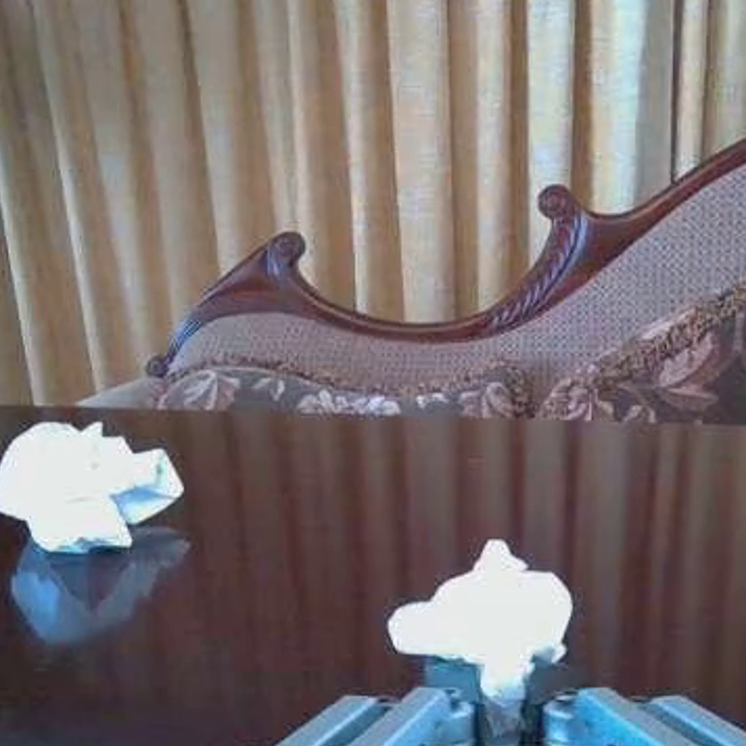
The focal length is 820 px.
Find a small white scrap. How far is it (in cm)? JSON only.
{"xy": [72, 481], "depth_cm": 32.3}
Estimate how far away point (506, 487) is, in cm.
38.3
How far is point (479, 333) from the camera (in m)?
1.64
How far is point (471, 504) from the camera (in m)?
0.36
